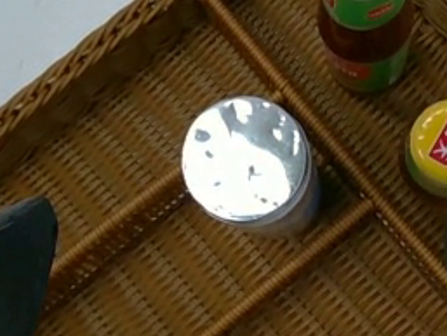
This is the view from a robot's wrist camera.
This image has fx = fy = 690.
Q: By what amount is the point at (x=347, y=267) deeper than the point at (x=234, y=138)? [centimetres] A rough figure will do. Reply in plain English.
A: Along the viewing axis, the point at (x=347, y=267) lies beyond the point at (x=234, y=138) by 13 cm.
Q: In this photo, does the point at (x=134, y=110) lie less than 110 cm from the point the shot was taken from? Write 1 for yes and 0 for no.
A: 1
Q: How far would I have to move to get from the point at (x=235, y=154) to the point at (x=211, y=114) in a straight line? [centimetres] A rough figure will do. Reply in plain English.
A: The real-world distance between the point at (x=235, y=154) and the point at (x=211, y=114) is approximately 2 cm.
